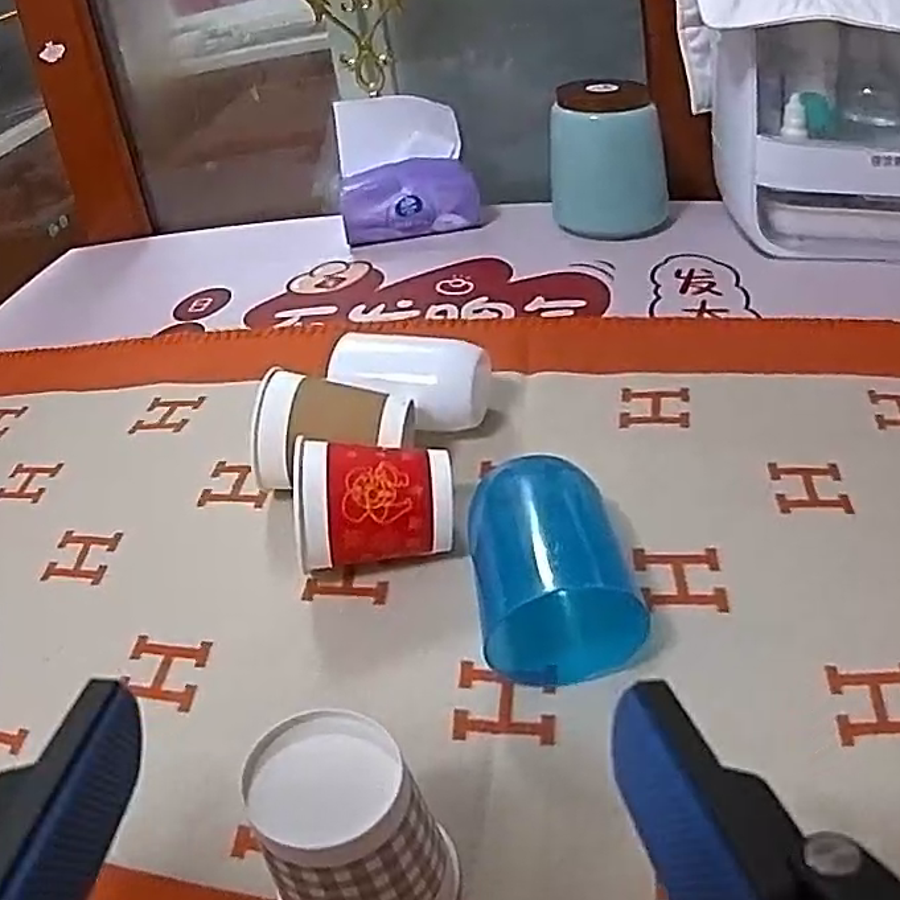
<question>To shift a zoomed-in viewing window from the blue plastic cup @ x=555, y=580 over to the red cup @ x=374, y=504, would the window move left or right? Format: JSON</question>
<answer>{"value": "left"}</answer>
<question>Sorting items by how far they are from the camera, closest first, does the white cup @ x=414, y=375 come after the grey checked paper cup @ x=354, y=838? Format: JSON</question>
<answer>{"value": "yes"}</answer>
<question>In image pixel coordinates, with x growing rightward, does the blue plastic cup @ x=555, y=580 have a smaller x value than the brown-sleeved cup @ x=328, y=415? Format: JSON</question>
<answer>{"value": "no"}</answer>
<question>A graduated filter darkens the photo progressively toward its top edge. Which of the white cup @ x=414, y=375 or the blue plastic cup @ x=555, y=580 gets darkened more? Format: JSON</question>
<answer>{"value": "the white cup"}</answer>
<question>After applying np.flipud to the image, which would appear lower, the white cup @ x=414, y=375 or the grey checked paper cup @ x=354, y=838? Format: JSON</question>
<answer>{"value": "the white cup"}</answer>
